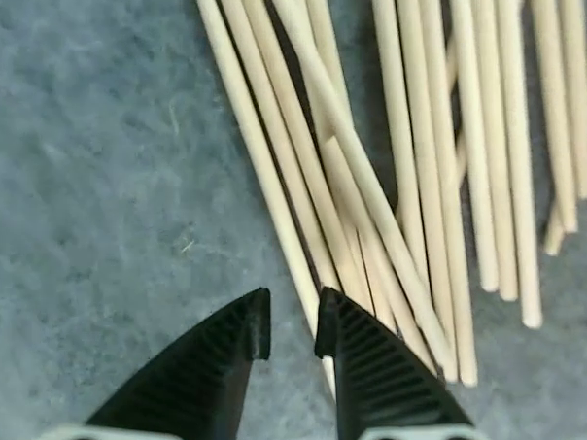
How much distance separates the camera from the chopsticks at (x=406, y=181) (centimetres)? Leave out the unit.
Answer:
13.5
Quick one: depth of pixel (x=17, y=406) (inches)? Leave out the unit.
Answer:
6.2
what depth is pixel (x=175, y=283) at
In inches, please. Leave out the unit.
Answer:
5.7
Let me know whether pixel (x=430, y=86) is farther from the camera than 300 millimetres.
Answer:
no
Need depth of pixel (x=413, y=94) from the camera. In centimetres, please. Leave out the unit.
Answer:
12.7
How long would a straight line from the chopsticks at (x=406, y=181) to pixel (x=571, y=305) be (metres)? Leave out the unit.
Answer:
0.077
